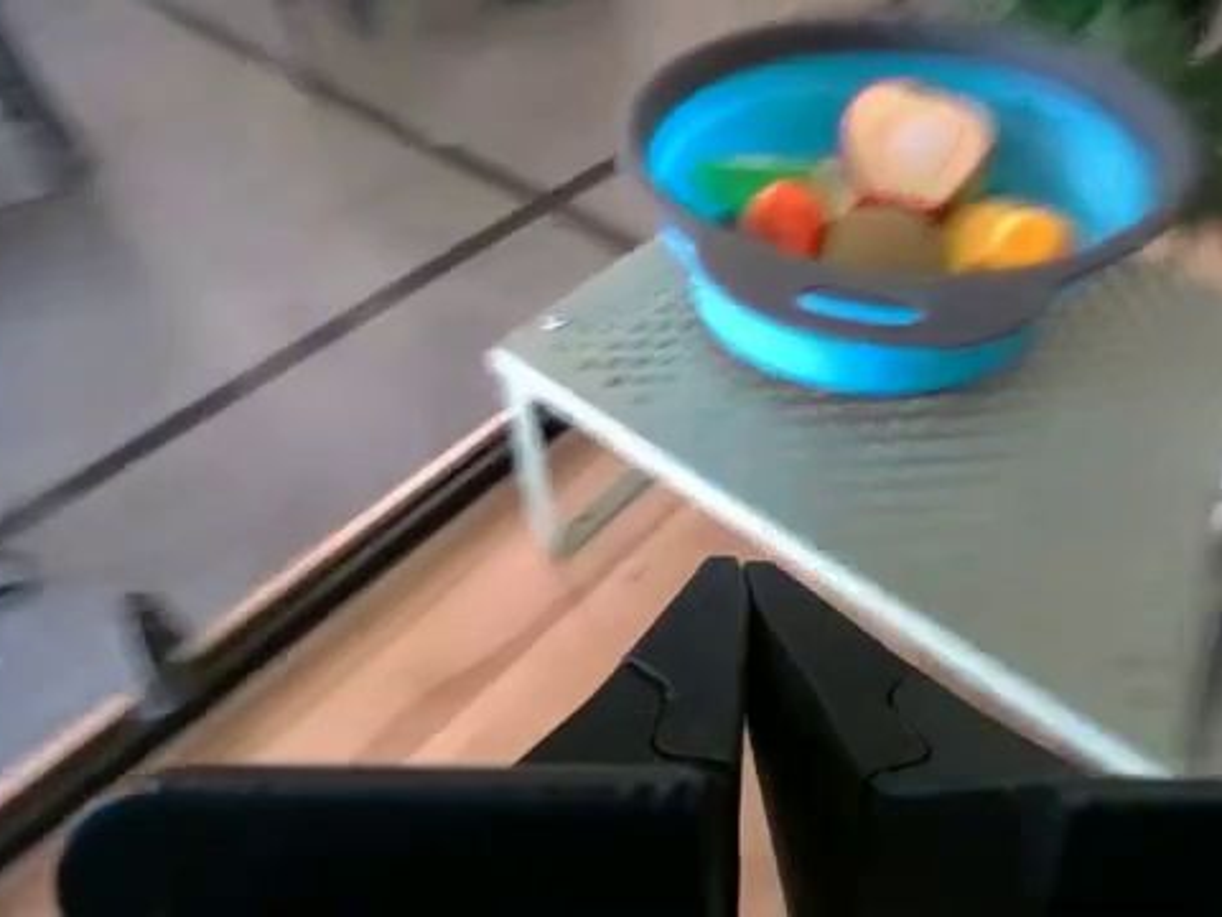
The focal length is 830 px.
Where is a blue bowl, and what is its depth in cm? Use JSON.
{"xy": [854, 332], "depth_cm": 21.9}
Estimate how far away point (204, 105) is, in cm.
276.2
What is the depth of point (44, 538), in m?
1.571
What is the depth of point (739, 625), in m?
0.085
